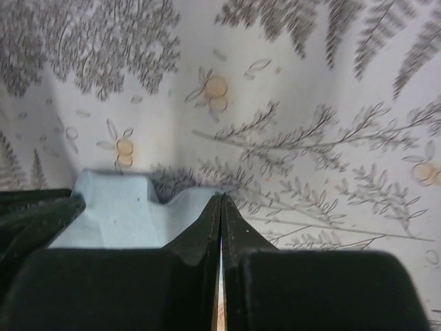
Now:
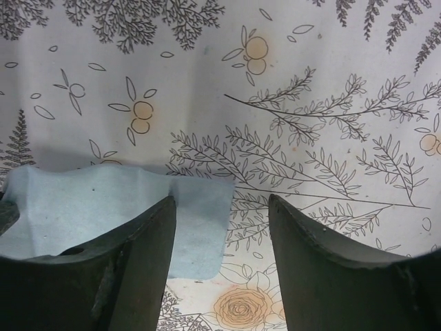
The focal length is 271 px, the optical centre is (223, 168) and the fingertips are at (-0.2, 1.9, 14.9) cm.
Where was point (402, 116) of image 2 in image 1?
[385, 145]
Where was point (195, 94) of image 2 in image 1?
[166, 132]
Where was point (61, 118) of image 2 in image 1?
[64, 155]
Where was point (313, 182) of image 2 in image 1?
[292, 210]
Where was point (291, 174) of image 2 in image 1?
[267, 203]
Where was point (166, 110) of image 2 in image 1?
[143, 146]
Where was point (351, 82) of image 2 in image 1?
[319, 113]
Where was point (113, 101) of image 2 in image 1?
[100, 141]
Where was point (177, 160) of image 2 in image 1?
[159, 188]
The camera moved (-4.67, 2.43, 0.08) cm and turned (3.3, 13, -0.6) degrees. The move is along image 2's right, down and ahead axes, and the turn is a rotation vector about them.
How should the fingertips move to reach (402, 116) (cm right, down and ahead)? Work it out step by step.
Same point in image 1: (385, 145)
Lens distortion: small
Without the rotation = (385, 145) rotated by (-3.3, -13, 0.6) degrees = (310, 163)
Shift in x = 310 - 402 = -92 px
Pixels from centre = 310 - 223 = 87 px
Depth = (focal length × move right - pixels from centre × move ahead) / shift = (271 × (-4.67) - 87 × 0.08) / (-92) = (-1265.57 - 6.96) / (-92) = -1272.53 / (-92) = 13.8 cm
Right of the camera = (x - centre x) × depth / focal length = (402 - 223) × 13.8 / 271 = 9.1 cm
Down from the camera = (y - centre y) × depth / focal length = (116 - 168) × 13.8 / 271 = -2.6 cm
Offset = (right, down, depth) - fingertips = (9.1, -2.6, 13.8) - (-0.2, 1.9, 14.9) = (9.3, -4.5, -1.1) cm
Between the fingers? no
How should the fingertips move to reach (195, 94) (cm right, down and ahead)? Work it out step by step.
Same point in image 1: (166, 132)
Lens distortion: small
Without the rotation = (166, 132) rotated by (-3.3, -13, 0.6) degrees = (98, 145)
Shift in x = 98 - 195 = -97 px
Pixels from centre = 98 - 223 = -125 px
Depth = (focal length × move right - pixels from centre × move ahead) / shift = (271 × (-4.67) - (-125) × 0.08) / (-97) = (-1265.57 - (-10)) / (-97) = -1255.57 / (-97) = 12.9 cm
Right of the camera = (x - centre x) × depth / focal length = (195 - 223) × 12.9 / 271 = -1.3 cm
Down from the camera = (y - centre y) × depth / focal length = (94 - 168) × 12.9 / 271 = -3.5 cm
Offset = (right, down, depth) - fingertips = (-1.3, -3.5, 12.9) - (-0.2, 1.9, 14.9) = (-1.1, -5.4, -2.0) cm
Between the fingers? no
